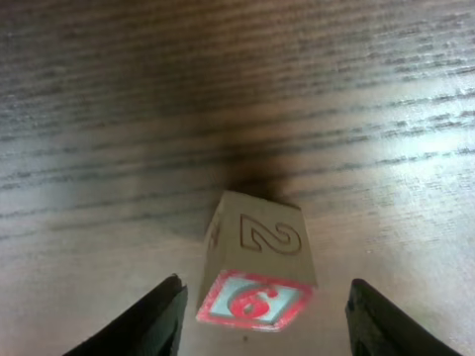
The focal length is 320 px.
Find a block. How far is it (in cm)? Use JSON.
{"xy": [259, 283], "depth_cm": 8.7}
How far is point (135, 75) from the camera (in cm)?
8.0
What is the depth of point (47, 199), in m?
0.104
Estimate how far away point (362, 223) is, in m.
0.120
